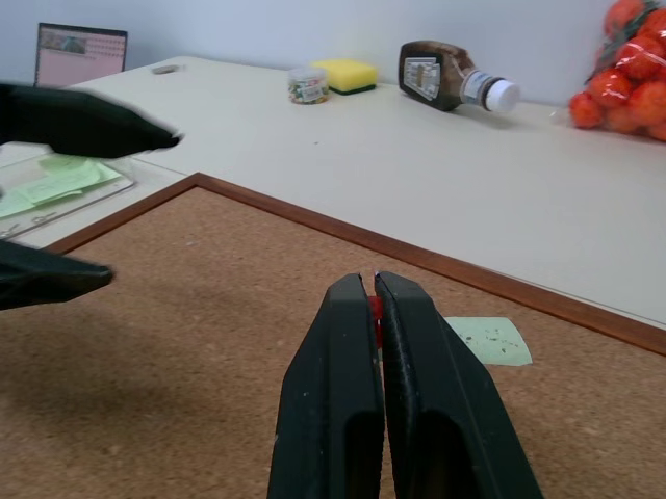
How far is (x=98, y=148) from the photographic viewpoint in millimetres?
171

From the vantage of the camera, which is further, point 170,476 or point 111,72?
point 111,72

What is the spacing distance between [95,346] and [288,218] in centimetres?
15.3

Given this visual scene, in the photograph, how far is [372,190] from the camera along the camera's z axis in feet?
1.20

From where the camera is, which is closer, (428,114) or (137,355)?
(137,355)

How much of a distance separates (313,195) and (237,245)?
103 mm

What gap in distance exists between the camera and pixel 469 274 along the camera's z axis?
0.25 metres

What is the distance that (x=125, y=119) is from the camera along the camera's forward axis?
16.1 centimetres

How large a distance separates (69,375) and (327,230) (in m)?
0.18

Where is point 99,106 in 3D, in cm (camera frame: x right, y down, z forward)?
(-8.9, -5.6, 15.8)

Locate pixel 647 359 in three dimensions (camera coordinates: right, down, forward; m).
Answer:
(0.156, 0.054, 0.197)

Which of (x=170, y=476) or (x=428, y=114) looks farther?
(x=428, y=114)

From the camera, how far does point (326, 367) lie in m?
0.07

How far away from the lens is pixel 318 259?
0.883ft

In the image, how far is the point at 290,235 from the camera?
0.963ft

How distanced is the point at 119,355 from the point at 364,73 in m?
0.54

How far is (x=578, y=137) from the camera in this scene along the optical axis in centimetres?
45.6
